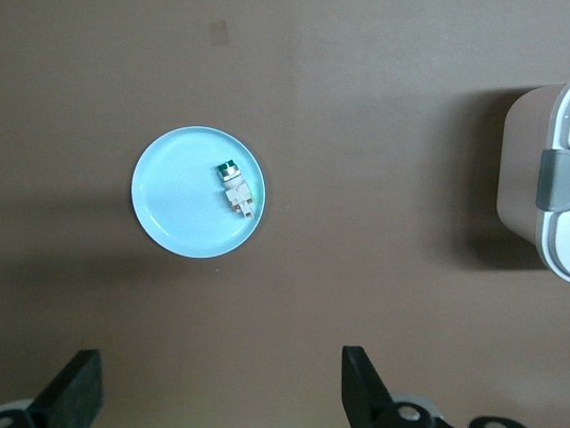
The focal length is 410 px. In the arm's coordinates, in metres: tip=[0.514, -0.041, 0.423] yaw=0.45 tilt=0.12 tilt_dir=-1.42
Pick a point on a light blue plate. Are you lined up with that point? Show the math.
Light blue plate: pixel (181, 204)
Where the gripper would land: (252, 188)
Gap right in the image: about -0.101 m
Gap up in the image: about -0.021 m
Image right, in the arm's axes = (cos(yaw), sin(yaw)) = (cos(0.45), sin(0.45)) = (0.900, 0.435)
Image up, in the arm's axes = (-sin(yaw), cos(yaw)) = (-0.435, 0.900)
Move = gap right * image right + gap up * image up = -0.101 * (0.900, 0.435) + (-0.021) * (-0.435, 0.900) = (-0.082, -0.063) m
New position = tip + move = (0.514, -0.041) + (-0.082, -0.063) = (0.432, -0.104) m
Distance to move = sqrt((-0.082)^2 + (-0.063)^2) = 0.103 m
Lined up (within 0.02 m)? 0.103 >= 0.02, so no
